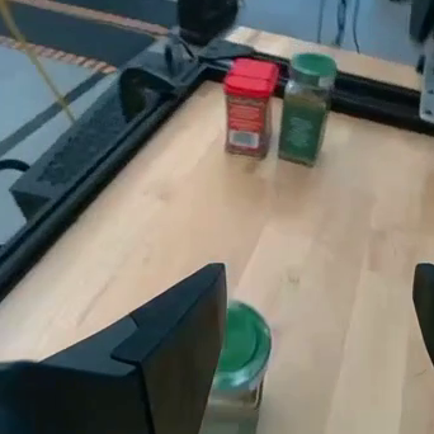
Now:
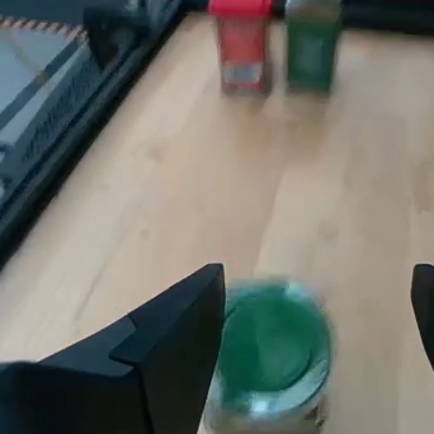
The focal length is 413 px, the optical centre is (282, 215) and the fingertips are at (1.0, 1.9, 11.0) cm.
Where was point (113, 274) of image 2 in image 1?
[113, 292]
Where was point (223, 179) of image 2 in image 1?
[216, 224]
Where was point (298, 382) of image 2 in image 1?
[244, 367]
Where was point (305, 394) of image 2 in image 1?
[244, 378]
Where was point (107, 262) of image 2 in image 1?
[109, 281]
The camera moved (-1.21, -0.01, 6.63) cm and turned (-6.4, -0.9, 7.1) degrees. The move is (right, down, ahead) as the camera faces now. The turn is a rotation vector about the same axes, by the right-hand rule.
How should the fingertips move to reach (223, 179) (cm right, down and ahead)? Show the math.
Match in image 1: (216, 224)
Lens distortion: small
With the camera's turn undone = (216, 224) rotated by (6.4, 0.9, -7.1) degrees = (221, 186)
Disparity in y = 186 - 179 = 7 px, too small to triangulate
Estimated depth ≈ 30.7 cm
Right of the camera = (x - centre x) * depth / focal length = (223 - 282) * 30.7 / 413 = -4.4 cm
Down from the camera = (y - centre y) * depth / focal length = (179 - 215) * 30.7 / 413 = -2.7 cm
From the fingertips = (right, down, depth) - fingertips = (-4.4, -2.7, 30.7) - (1.0, 1.9, 11.0) = (-5.4, -4.6, 19.7) cm
Between the fingers? no
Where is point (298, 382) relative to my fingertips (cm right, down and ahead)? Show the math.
Match in image 1: (244, 367)
Lens distortion: small
With the camera's turn undone = (244, 367) rotated by (6.4, 0.9, -7.1) degrees = (267, 319)
Disparity in y = 319 - 382 = -63 px
Pixels from centre = 319 - 215 = 104 px
Depth = (focal length * move down - pixels from centre * move ahead) / disparity = (413 * (-0.01) - 104 * 6.63) / (-63) = (-4.13 - 689.52) / (-63) = -693.65 / (-63) = 11.0 cm
Right of the camera = (x - centre x) * depth / focal length = (298 - 282) * 11.0 / 413 = 0.4 cm
Down from the camera = (y - centre y) * depth / focal length = (382 - 215) * 11.0 / 413 = 4.4 cm
From the fingertips = (right, down, depth) - fingertips = (0.4, 4.4, 11.0) - (1.0, 1.9, 11.0) = (-0.6, 2.5, 0.0) cm
Between the fingers? no
